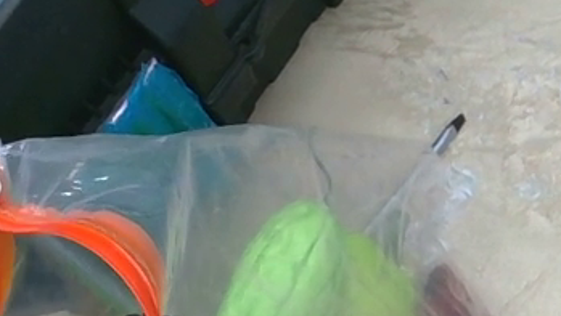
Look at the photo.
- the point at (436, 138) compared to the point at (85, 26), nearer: the point at (85, 26)
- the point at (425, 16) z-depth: 44.3 cm
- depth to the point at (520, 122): 40.4 cm
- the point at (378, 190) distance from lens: 39.8 cm
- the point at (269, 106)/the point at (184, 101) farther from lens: the point at (269, 106)
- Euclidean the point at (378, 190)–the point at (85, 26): 19.4 cm
